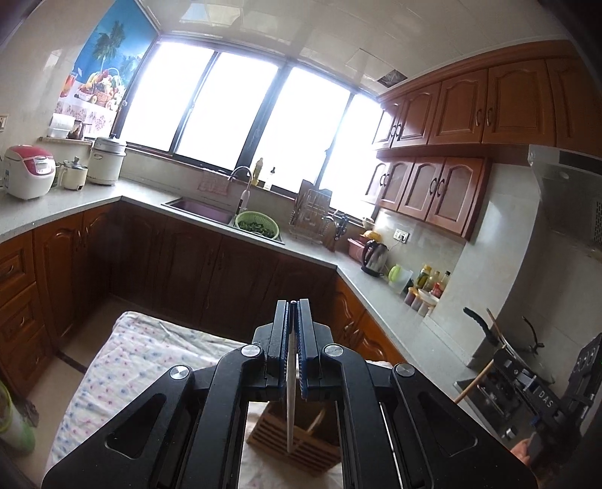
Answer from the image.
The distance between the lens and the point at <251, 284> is 139.2 cm.
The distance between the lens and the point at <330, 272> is 142.3 cm.
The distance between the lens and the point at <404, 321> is 91.7 cm.
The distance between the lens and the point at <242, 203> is 163.9 cm.
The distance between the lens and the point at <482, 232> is 78.7 cm.
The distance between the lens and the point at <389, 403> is 5.6 cm.
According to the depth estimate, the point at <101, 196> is 94.9 cm from the camera.
